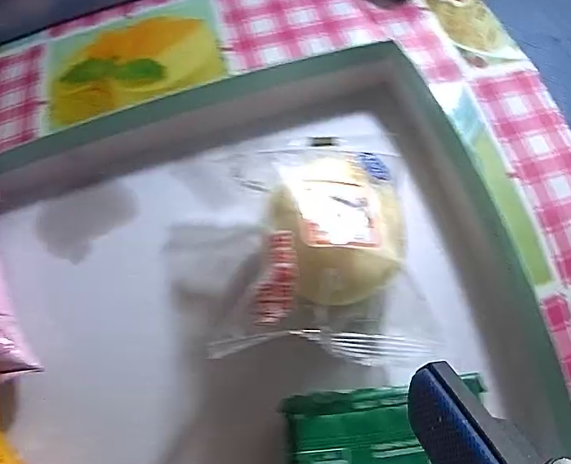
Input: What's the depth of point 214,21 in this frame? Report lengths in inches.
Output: 11.5 in.
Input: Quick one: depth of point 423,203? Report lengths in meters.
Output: 0.226 m.
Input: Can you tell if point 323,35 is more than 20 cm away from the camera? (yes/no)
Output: Yes.
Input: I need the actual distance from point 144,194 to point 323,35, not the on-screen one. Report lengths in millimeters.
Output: 142 mm.
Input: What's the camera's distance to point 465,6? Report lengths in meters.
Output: 0.286 m.
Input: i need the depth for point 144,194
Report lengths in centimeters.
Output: 23.8 cm.
